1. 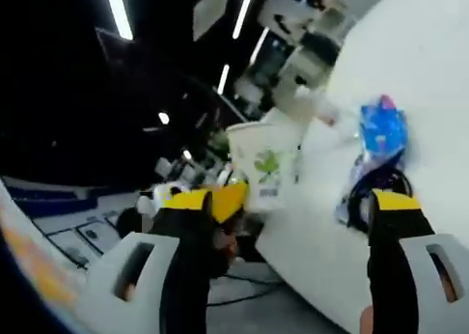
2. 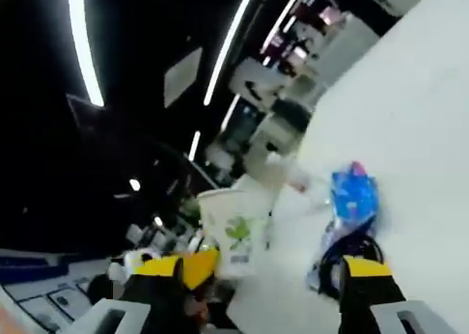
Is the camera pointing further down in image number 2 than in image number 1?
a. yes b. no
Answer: b.
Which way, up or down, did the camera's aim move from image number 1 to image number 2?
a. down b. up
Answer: b.
